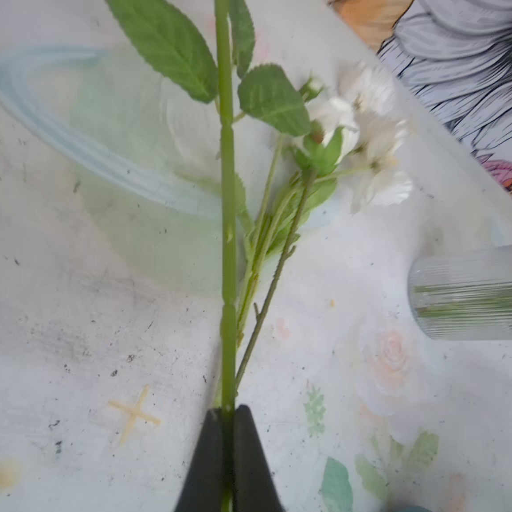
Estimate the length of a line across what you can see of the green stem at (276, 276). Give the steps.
Actual span ≈ 13.3 cm
Edges: (252, 349), (311, 173)
Apparent span = √((311 - 252)² + (349 - 173)²) = 186 px
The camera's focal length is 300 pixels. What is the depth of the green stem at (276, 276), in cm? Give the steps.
Depth = focal length × actual span / apparent span = 300 × 13.3 / 186 = 21.5 cm
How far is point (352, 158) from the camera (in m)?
0.260
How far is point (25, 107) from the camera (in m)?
0.179
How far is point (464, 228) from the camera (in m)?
0.400
